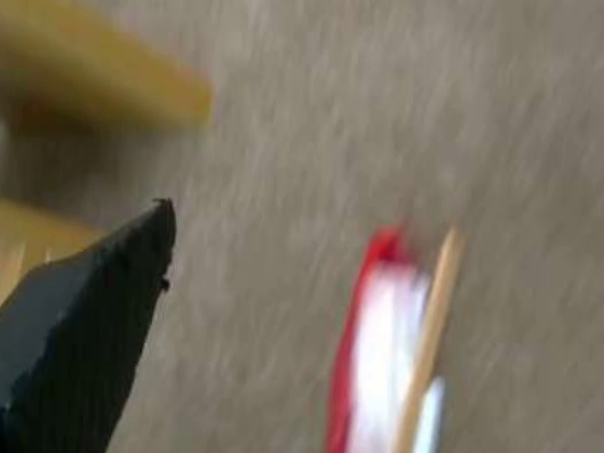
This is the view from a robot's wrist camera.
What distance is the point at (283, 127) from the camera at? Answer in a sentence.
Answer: In this image, the depth of the point at (283, 127) is roughly 40.7 centimeters.
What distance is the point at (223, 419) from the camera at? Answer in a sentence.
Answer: In this image, the depth of the point at (223, 419) is roughly 39.4 centimeters.
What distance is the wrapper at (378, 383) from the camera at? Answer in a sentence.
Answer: In this image, the depth of the wrapper at (378, 383) is roughly 27.4 centimeters.
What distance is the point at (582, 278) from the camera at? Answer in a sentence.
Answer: In this image, the depth of the point at (582, 278) is roughly 25.1 centimeters.
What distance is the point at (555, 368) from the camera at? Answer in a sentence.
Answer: In this image, the depth of the point at (555, 368) is roughly 25.3 centimeters.
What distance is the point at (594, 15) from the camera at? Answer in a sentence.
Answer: In this image, the depth of the point at (594, 15) is roughly 26.9 centimeters.
